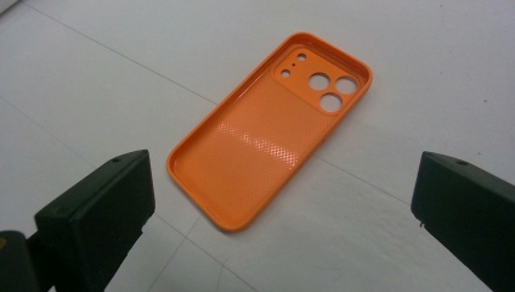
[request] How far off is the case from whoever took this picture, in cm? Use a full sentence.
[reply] The case has a depth from the camera of 19.4 centimetres.
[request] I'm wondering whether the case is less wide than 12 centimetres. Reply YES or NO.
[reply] YES
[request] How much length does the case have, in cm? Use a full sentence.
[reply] The real-world length of the case comes to approximately 15.6 centimetres.
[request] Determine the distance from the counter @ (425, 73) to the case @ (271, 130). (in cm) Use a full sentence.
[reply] The real-world distance between the counter and the case is approximately 12.6 centimetres.
